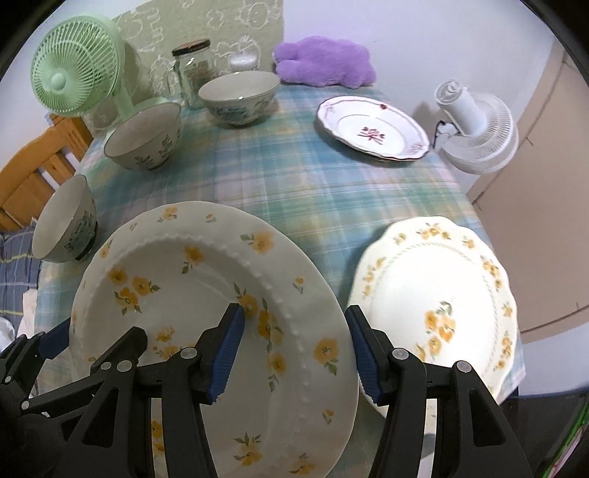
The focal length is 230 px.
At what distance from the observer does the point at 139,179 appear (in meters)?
0.270

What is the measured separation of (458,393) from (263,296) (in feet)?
0.314

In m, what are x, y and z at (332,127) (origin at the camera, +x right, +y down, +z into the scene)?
(0.058, -0.179, 0.290)

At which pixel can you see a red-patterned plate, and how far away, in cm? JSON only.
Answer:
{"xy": [372, 129], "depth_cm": 31.3}

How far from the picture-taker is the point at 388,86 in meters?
0.484

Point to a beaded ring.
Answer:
(270, 282)

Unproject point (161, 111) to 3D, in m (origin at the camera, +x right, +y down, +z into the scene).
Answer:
(-0.200, -0.215, 0.255)

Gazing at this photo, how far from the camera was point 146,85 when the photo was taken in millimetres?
345

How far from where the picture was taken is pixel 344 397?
85 millimetres

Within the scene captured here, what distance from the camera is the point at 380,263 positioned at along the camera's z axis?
19.0 centimetres

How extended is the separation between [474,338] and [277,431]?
0.704ft

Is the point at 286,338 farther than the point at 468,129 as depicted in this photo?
No

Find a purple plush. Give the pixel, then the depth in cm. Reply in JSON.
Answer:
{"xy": [324, 63], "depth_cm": 34.3}

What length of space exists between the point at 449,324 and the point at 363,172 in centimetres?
21.2

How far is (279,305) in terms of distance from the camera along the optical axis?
0.103 meters

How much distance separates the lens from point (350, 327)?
0.099 metres

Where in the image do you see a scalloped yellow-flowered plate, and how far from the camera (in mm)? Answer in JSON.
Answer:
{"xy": [434, 294], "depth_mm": 195}

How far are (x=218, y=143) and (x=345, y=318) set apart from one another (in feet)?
1.002

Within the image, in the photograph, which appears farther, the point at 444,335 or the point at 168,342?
the point at 444,335

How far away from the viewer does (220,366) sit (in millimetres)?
76

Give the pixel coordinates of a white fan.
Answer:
(475,125)

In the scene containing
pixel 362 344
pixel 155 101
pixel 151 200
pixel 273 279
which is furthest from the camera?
pixel 155 101
